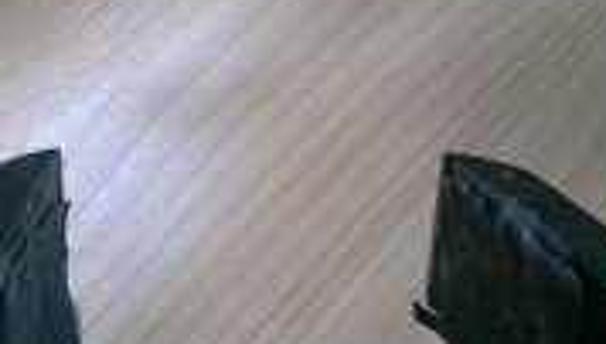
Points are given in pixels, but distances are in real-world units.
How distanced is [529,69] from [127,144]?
13.2cm

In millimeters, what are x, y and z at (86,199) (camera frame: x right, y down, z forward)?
(-49, 6, 163)

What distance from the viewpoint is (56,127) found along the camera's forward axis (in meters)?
0.167

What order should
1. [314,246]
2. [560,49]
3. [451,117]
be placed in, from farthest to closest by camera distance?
[560,49]
[451,117]
[314,246]

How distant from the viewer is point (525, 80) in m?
0.239

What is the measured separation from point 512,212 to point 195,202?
96 millimetres

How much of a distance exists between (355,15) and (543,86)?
0.209ft

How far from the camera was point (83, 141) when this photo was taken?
16.8cm

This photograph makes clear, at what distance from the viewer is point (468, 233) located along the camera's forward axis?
0.101 m

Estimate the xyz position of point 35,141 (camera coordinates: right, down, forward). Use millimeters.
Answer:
(-61, -7, 163)

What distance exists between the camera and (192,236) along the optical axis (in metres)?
0.170

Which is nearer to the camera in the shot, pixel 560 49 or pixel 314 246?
pixel 314 246

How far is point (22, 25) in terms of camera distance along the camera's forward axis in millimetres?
174

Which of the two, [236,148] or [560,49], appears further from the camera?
[560,49]

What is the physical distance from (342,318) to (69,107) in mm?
82

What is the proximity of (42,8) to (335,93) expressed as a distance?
0.080m

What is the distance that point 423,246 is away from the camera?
0.197 meters

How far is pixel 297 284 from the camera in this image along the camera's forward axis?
6.95 inches

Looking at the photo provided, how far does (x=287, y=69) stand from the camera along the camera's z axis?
0.203m

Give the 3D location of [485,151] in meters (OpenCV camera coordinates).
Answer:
(0.050, -0.006, 0.219)

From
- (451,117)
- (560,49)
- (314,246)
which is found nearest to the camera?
(314,246)

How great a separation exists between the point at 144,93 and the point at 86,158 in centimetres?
2.4
